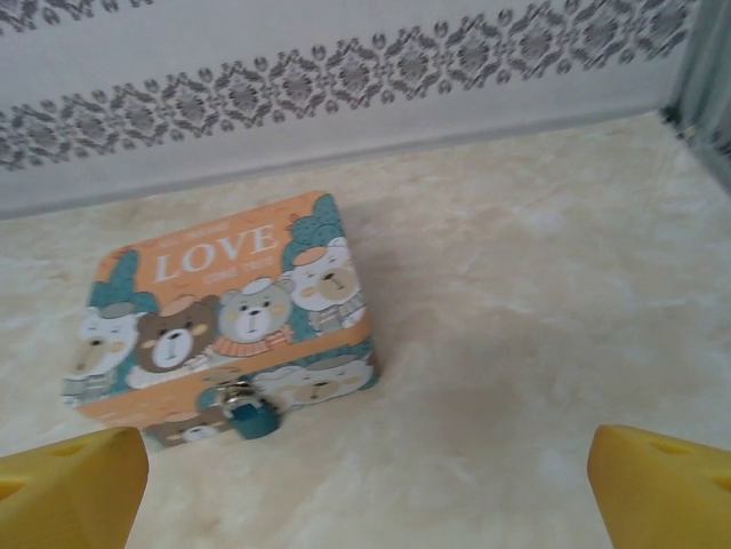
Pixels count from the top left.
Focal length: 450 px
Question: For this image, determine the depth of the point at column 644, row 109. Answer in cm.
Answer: 47.3 centimeters

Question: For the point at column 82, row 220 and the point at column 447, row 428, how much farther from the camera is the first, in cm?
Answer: 22.8 centimeters

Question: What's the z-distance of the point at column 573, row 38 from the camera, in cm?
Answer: 43.2 centimeters

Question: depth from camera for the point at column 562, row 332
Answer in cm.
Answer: 29.8 centimeters

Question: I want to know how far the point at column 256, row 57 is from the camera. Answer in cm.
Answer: 44.3 centimeters

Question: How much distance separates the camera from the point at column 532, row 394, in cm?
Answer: 27.3 centimeters

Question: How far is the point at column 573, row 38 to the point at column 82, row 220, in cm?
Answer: 54.8 centimeters

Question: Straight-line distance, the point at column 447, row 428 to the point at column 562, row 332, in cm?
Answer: 10.3 centimeters

